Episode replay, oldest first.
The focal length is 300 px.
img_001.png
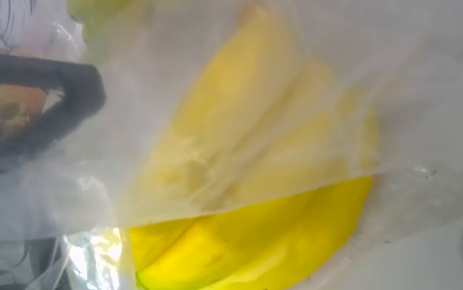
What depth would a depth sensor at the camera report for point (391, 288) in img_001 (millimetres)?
154 mm.
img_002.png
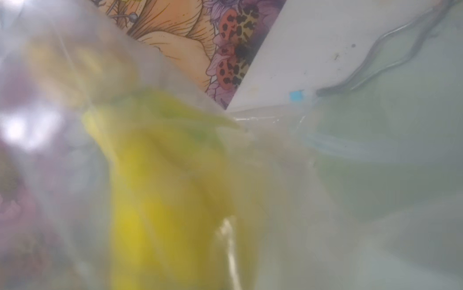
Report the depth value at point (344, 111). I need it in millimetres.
360 mm.
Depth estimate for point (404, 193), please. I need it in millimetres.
279 mm.
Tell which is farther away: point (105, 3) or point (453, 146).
Point (105, 3).
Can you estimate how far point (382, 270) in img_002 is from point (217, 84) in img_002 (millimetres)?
403 mm.
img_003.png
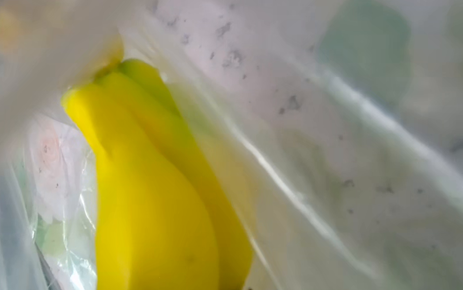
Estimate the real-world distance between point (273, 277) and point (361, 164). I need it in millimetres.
64 mm.
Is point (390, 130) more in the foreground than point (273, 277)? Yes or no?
Yes.
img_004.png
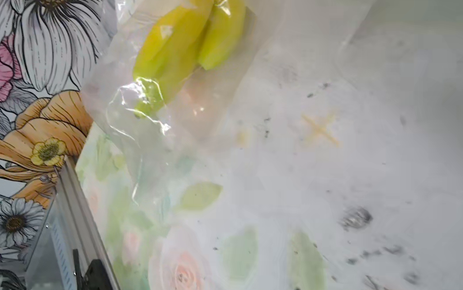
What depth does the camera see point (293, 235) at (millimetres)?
233 mm.
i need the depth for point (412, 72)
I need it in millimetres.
208 mm.
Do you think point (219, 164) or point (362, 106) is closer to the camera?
Point (362, 106).
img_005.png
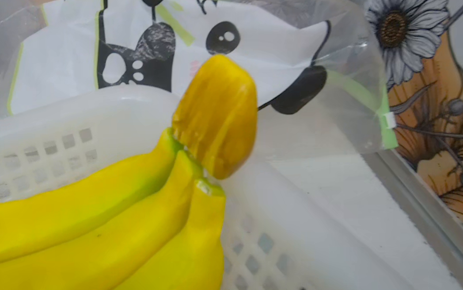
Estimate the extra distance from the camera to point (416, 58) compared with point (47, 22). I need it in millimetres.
129 mm.
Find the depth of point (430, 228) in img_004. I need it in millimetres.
193 mm.
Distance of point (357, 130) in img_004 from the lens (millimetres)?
220 mm.
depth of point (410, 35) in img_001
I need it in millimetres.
164 mm.
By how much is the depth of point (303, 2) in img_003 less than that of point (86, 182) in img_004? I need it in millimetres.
289 mm.
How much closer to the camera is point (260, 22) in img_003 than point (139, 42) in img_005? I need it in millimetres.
102 mm.
